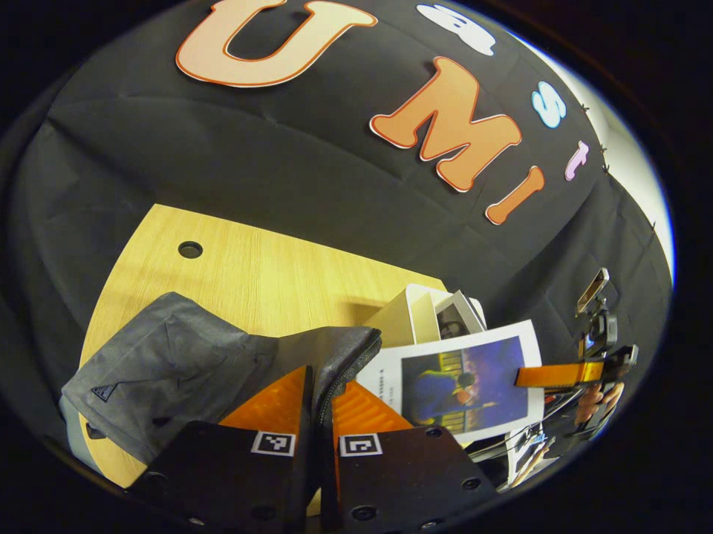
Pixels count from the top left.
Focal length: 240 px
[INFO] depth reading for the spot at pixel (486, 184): 24.3 in
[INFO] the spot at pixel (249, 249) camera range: 21.9 in
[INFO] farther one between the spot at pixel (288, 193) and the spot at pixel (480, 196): the spot at pixel (480, 196)
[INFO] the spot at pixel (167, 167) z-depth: 14.6 in
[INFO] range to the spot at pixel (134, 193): 14.9 in
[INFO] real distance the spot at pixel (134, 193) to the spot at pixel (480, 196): 39.2 in
